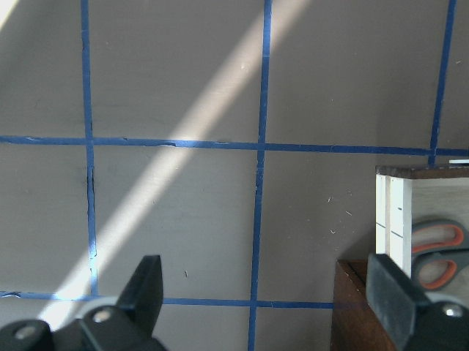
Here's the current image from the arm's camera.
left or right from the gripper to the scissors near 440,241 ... right
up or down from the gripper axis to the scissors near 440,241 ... down
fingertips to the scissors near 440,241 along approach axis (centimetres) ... 20.1
